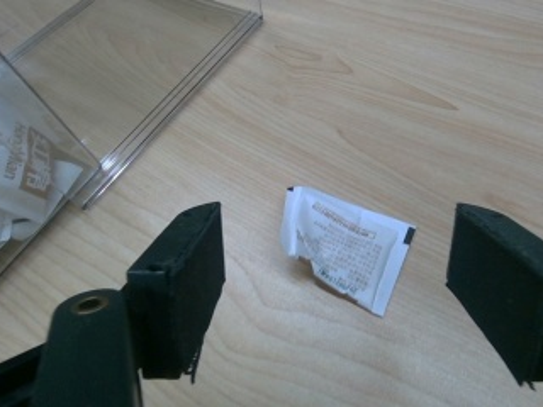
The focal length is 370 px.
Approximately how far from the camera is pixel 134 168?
22.6cm

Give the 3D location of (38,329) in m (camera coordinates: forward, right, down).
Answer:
(0.185, -0.110, 0.060)

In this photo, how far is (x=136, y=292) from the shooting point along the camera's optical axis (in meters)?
0.069

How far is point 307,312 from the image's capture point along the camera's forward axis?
6.71 inches

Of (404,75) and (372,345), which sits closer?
(372,345)

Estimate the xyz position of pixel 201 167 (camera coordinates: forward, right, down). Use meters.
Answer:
(0.220, -0.041, -0.021)

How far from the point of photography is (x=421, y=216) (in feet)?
0.610

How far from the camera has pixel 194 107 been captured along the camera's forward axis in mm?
245

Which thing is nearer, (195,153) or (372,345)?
(372,345)

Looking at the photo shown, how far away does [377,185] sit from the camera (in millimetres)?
199

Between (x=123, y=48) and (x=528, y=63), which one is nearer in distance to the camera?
(x=528, y=63)

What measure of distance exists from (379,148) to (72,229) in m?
0.177

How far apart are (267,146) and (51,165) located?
4.56 inches

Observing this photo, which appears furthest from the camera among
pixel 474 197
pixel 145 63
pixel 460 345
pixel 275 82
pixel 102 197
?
pixel 145 63

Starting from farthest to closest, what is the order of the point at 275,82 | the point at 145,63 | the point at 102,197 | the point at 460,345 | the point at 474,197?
the point at 145,63
the point at 275,82
the point at 102,197
the point at 474,197
the point at 460,345

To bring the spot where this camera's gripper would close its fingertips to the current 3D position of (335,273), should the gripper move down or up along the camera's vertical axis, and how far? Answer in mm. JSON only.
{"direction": "down", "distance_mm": 27}

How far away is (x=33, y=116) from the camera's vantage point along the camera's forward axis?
8.16 inches

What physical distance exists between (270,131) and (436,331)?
143mm

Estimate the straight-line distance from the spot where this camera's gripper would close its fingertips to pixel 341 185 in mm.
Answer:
94

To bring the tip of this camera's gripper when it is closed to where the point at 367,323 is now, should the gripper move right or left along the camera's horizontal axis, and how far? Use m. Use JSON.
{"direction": "right", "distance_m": 0.025}

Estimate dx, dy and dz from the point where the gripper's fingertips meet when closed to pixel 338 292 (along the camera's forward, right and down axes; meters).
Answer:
(0.062, 0.013, 0.036)

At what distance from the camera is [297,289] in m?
0.177

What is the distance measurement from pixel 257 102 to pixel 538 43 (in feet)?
0.646

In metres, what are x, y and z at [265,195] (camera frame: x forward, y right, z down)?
(0.205, -0.003, -0.004)

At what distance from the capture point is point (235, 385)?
160 mm

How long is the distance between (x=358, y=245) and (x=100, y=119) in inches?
7.32

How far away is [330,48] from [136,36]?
0.487 ft
